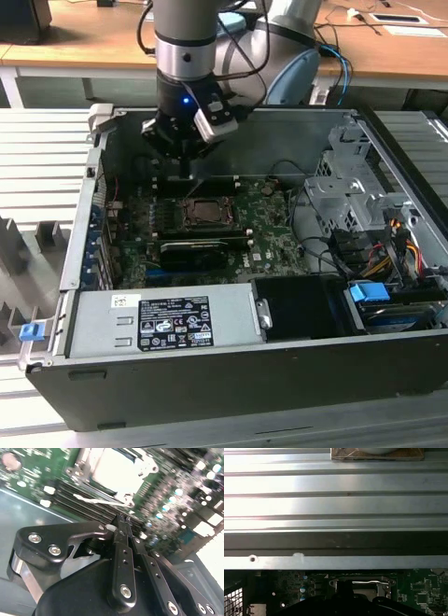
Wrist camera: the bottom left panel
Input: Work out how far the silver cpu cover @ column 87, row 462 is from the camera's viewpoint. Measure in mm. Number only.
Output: 168
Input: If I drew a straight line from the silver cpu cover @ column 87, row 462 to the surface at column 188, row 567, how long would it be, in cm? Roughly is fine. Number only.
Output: 19
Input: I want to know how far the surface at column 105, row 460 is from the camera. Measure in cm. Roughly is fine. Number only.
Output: 17
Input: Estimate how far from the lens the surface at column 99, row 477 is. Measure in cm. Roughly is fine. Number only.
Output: 18
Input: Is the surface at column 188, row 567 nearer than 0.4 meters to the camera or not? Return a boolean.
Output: True
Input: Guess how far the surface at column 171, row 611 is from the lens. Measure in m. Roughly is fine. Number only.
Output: 0.06
